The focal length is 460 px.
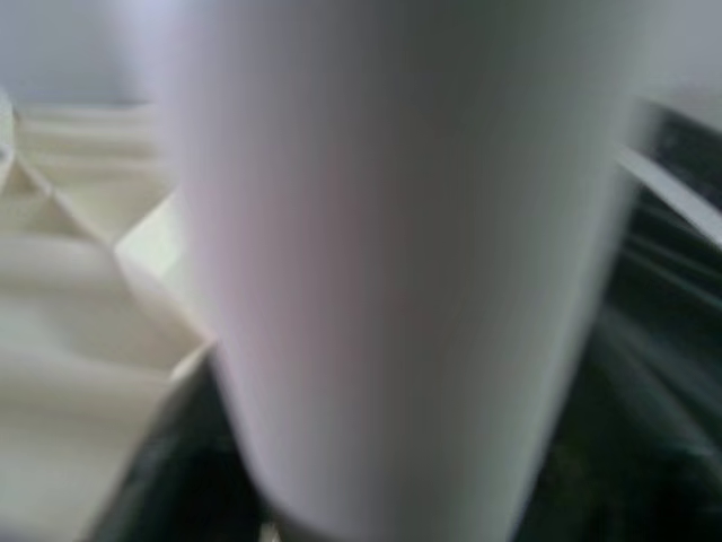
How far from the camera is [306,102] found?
47 mm

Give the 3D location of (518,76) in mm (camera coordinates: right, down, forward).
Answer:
(15, -18, 43)

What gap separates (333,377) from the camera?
0.203 ft

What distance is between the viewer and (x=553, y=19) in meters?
0.040

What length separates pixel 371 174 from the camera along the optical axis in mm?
48

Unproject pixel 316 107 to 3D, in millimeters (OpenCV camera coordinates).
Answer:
(-5, -16, 47)

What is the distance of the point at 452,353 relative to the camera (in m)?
0.058

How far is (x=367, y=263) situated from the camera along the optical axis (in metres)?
0.053

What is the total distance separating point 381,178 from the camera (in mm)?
48

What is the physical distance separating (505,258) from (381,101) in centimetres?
2.2

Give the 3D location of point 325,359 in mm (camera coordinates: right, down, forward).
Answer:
(-5, 12, 61)

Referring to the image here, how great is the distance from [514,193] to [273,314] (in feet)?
0.112

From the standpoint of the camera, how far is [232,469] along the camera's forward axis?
61 millimetres

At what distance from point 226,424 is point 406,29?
0.175ft

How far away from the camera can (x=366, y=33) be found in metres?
0.042

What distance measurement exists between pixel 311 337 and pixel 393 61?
3.5 centimetres
